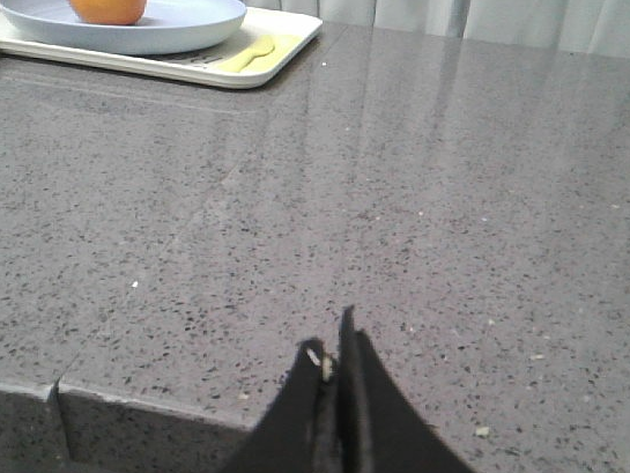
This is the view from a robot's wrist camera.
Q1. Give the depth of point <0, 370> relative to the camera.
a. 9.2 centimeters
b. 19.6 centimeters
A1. b.

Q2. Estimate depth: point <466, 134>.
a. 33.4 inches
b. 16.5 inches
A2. b.

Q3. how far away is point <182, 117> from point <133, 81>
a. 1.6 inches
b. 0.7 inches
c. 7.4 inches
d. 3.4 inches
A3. d.

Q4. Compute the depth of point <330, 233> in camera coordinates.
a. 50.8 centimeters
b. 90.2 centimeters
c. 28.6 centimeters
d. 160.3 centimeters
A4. c.

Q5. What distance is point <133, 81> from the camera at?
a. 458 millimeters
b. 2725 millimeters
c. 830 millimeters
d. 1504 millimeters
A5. a.

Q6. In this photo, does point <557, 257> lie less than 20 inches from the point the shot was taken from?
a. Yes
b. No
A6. a.

